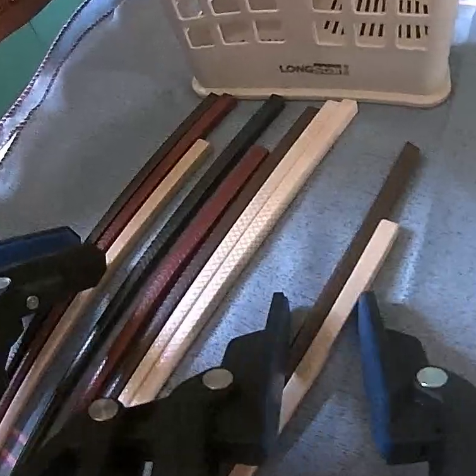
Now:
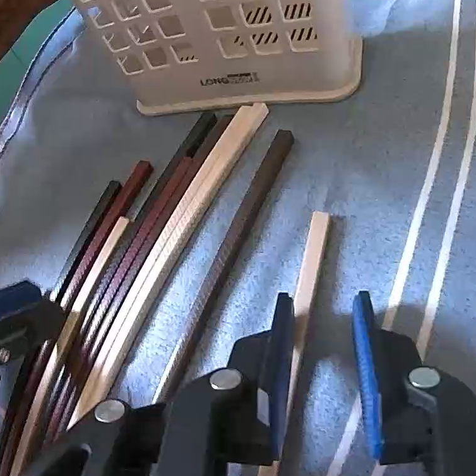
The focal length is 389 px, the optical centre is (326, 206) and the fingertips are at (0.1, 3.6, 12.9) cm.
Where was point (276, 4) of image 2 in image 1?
out of view
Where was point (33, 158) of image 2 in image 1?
[62, 132]
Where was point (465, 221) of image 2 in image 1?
out of view
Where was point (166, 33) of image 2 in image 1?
[254, 6]
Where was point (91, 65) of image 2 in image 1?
[135, 38]
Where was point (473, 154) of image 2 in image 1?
out of view
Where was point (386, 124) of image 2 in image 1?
out of view
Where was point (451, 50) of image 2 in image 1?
out of view
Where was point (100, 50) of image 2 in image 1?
[149, 21]
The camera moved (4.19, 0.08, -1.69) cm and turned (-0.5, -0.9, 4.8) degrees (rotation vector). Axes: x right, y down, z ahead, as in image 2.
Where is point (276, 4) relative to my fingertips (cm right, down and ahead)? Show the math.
In image 1: out of view, so can't triangulate
Estimated depth ≈ 14.7 cm
Right of the camera ≈ -2.1 cm
Down from the camera ≈ -8.5 cm
Offset = (right, down, depth) − fingertips = (-2.1, -8.5, 14.7) − (0.1, 3.6, 12.9) = (-2.2, -12.1, 1.8) cm
Would the fingertips close on that exact spot? no
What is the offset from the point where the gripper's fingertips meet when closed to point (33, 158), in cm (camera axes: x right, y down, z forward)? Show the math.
In image 1: (62, 132)
Lens distortion: too large to triangulate
Estimated depth ≈ 20.2 cm
Right of the camera ≈ -19.4 cm
Down from the camera ≈ -3.2 cm
Offset = (right, down, depth) − fingertips = (-19.4, -3.2, 20.2) − (0.1, 3.6, 12.9) = (-19.5, -6.8, 7.3) cm
Would the fingertips close on that exact spot? no
